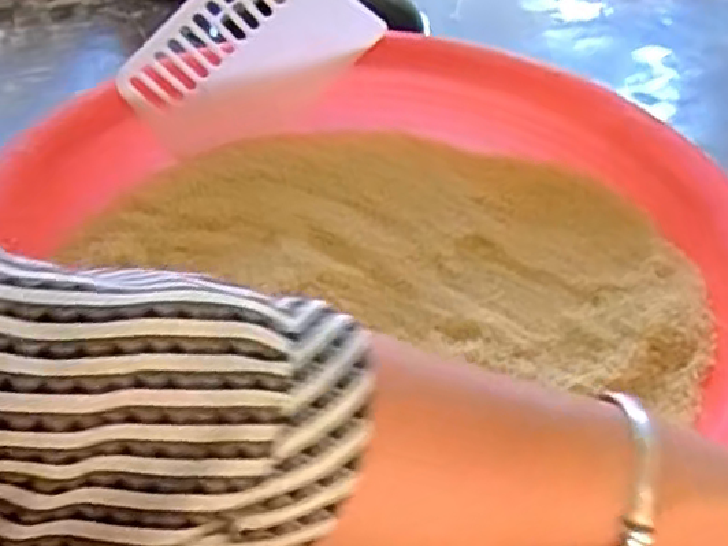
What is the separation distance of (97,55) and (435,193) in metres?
0.452

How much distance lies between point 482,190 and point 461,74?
0.284 feet

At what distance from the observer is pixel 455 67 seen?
620mm

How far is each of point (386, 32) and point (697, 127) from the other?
1.088ft

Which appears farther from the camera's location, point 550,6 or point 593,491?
point 550,6

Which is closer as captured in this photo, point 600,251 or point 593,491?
point 593,491

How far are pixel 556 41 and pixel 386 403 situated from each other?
2.342 feet

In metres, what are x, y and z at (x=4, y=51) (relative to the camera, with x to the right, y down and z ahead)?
(-0.361, -0.222, 0.900)

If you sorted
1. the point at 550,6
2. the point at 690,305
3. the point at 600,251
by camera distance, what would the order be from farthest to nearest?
the point at 550,6 > the point at 600,251 > the point at 690,305

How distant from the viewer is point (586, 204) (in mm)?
572

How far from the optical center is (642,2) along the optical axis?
973 mm

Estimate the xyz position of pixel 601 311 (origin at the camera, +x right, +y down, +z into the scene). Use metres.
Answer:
(0.133, 0.022, 0.513)

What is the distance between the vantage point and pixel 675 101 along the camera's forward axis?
2.732ft

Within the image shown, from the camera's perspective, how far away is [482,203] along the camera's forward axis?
58.5 cm

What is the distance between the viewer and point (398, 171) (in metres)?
0.603

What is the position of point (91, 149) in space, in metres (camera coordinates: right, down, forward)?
(-0.173, -0.078, 0.567)

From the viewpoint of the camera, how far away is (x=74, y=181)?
566 mm

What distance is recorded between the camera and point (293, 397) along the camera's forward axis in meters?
0.252

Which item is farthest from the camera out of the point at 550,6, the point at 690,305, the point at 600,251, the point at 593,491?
the point at 550,6

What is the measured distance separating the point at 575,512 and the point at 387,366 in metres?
0.071

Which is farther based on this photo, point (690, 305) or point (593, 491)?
point (690, 305)

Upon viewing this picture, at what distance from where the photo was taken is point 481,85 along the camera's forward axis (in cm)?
61.7

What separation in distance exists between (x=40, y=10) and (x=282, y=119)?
0.466 meters
